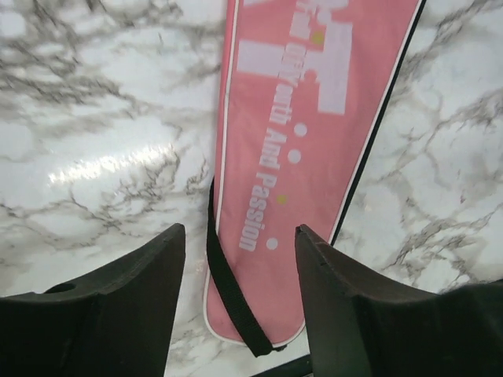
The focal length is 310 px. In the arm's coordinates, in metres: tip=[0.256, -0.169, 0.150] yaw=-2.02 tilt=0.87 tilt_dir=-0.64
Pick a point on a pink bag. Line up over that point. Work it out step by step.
Pink bag: pixel (310, 71)
Spot straight below the gripper: (214, 210)
Offset right in the picture ≈ 0.084 m
Offset up in the picture ≈ 0.125 m
Picture right, in the arm's axes = (cos(yaw), sin(yaw)) = (cos(-2.02), sin(-2.02)) = (-0.434, -0.901)
Picture up, in the arm's axes = (-sin(yaw), cos(yaw)) = (0.901, -0.434)
Move = offset right * picture right + offset up * picture up = 0.084 * (-0.434, -0.901) + 0.125 * (0.901, -0.434) = (0.076, -0.130) m
Target = tip + move = (0.256, -0.169) + (0.076, -0.130) = (0.332, -0.299) m
Length of the move = sqrt(0.076^2 + (-0.130)^2) = 0.151 m
Lined up to begin with (within 0.02 m)? 0.151 >= 0.02, so no
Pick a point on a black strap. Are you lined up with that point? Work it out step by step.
Black strap: pixel (254, 337)
Spot straight below the gripper: (214, 210)
Offset right in the picture ≈ 0.032 m
Offset up in the picture ≈ -0.110 m
Picture right, in the arm's axes = (cos(yaw), sin(yaw)) = (cos(-2.02), sin(-2.02)) = (-0.434, -0.901)
Picture up, in the arm's axes = (-sin(yaw), cos(yaw)) = (0.901, -0.434)
Move = offset right * picture right + offset up * picture up = 0.032 * (-0.434, -0.901) + (-0.110) * (0.901, -0.434) = (-0.113, 0.019) m
Target = tip + move = (0.256, -0.169) + (-0.113, 0.019) = (0.143, -0.150) m
Length of the move = sqrt((-0.113)^2 + 0.019^2) = 0.115 m
Lined up (within 0.02 m)? 0.115 >= 0.02, so no
